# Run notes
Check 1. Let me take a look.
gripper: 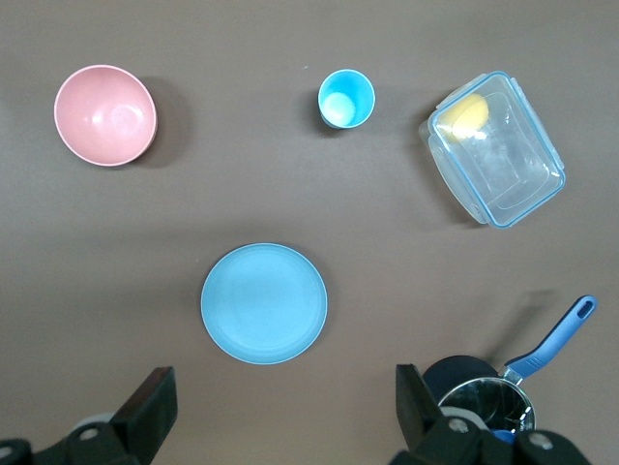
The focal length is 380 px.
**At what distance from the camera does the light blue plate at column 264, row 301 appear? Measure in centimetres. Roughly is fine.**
~62 centimeters

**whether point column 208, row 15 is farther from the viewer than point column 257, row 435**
No

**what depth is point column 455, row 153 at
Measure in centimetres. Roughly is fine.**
~54 centimeters

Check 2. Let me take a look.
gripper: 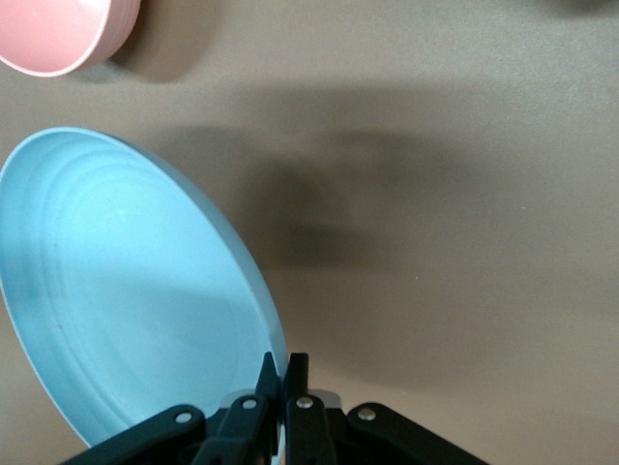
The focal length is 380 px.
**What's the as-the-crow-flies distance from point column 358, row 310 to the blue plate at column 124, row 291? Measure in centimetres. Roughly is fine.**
~18 centimeters

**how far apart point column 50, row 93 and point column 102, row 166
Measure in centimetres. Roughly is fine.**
~23 centimeters

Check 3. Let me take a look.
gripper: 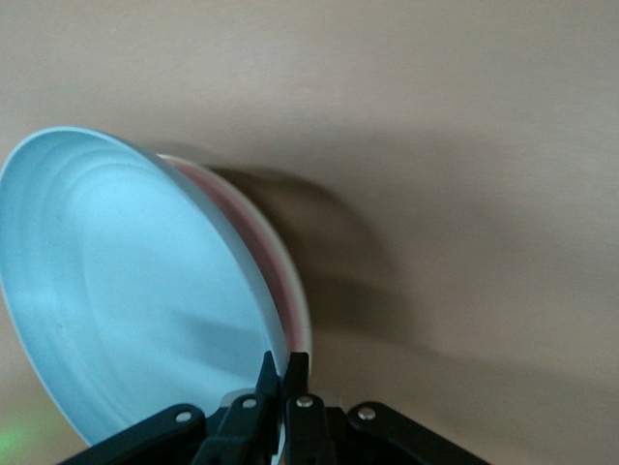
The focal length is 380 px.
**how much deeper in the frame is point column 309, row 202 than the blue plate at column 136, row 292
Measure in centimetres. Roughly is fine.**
~3 centimeters

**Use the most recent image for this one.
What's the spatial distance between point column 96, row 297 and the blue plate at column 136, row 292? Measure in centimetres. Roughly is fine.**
~3 centimeters

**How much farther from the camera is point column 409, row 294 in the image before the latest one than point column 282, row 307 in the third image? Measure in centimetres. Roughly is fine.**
12 centimeters

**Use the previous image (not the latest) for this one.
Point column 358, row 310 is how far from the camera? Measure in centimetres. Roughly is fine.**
~30 centimeters

